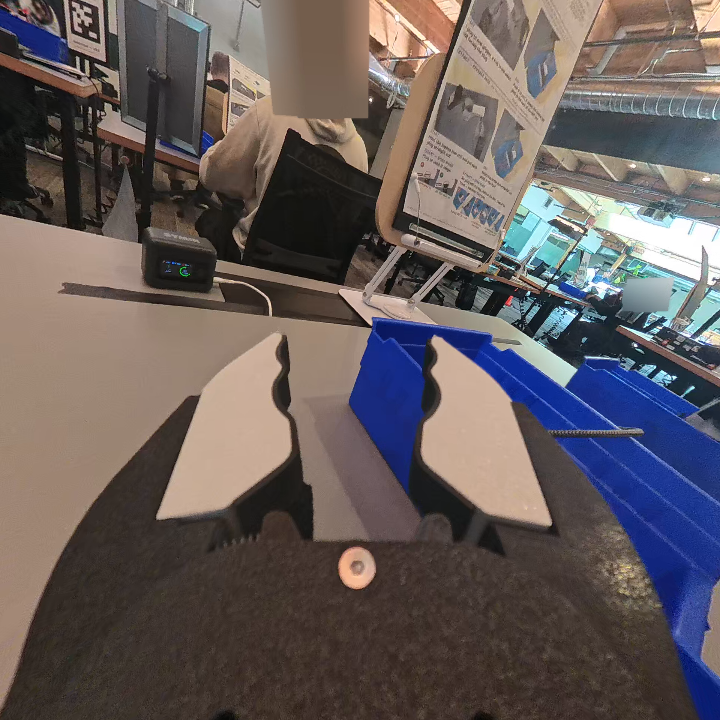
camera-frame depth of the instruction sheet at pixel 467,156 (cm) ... 46.7
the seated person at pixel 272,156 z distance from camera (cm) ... 104.3
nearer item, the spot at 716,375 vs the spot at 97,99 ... spot at 716,375
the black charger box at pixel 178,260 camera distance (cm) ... 36.4
